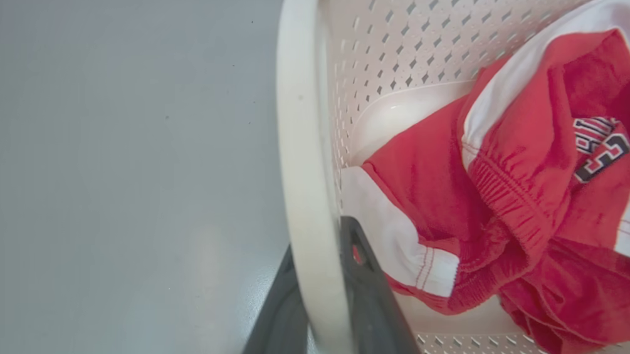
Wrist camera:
How far is the point at (54, 89) from where the picture was taken?
41.9 centimetres
Let me know how far beyond the point at (528, 12) the point at (74, 329) sits along the viewing direction.
20.3 centimetres
Checking: how far is the point at (529, 146) from my camera right now?
13.5 centimetres
How far away from the viewer does the point at (126, 78) sit?
41.9 centimetres
Give the depth of the point at (387, 178) relative to the camera.
17.4 centimetres
